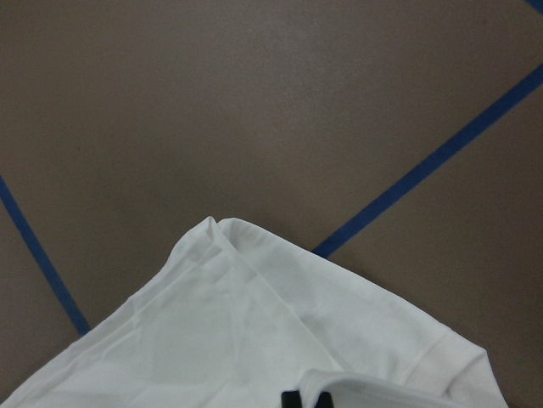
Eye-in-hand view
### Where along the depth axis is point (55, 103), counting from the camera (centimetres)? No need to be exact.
33 centimeters

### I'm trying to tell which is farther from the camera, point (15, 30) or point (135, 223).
Point (15, 30)

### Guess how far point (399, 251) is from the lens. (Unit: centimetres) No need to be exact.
25 centimeters

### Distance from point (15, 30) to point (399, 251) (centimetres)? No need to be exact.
38 centimeters

